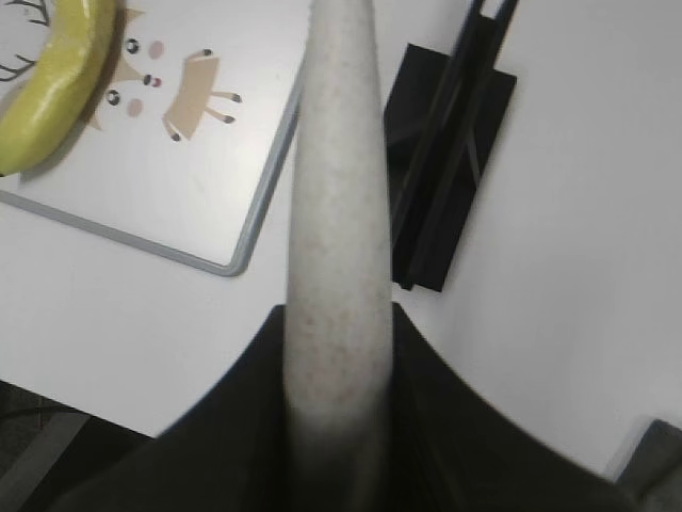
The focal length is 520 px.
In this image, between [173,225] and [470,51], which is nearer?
[470,51]

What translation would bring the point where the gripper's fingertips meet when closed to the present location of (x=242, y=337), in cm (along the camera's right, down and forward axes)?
(-6.9, 4.6, 24.7)

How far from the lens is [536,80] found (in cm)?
35.9

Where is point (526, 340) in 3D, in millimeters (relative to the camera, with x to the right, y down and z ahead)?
(124, 71, 355)

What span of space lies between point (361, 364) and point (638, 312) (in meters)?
0.324

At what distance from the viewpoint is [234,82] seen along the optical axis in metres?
0.366

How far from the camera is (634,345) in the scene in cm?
35.0

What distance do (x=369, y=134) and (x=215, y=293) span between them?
290 mm

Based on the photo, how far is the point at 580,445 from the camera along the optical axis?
351mm

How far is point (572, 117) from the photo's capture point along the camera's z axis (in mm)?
357

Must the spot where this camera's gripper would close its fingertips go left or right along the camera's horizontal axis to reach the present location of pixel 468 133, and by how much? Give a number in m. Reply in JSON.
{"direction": "right", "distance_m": 0.060}

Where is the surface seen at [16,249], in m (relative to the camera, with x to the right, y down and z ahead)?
(-0.234, 0.009, 0.379)

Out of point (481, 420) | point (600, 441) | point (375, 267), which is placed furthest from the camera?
point (600, 441)

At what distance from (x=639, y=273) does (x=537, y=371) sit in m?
0.094

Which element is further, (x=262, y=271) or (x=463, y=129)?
(x=262, y=271)

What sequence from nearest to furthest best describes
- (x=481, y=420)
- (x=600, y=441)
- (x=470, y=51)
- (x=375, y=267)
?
1. (x=481, y=420)
2. (x=375, y=267)
3. (x=470, y=51)
4. (x=600, y=441)

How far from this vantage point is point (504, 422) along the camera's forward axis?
7.4cm

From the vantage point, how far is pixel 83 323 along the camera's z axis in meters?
0.375

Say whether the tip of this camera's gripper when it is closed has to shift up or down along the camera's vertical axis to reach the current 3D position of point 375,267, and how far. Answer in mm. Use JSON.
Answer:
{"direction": "up", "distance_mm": 20}

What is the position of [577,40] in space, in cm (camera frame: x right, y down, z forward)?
(15.9, -13.3, 35.8)

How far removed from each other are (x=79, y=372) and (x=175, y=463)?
1.177 feet

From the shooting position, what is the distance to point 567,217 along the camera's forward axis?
355 mm

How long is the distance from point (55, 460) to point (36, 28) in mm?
588

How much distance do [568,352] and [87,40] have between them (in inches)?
14.96

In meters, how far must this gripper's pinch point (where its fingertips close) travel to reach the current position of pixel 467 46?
0.172

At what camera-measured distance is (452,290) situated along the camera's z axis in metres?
0.359

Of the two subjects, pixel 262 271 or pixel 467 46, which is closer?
pixel 467 46
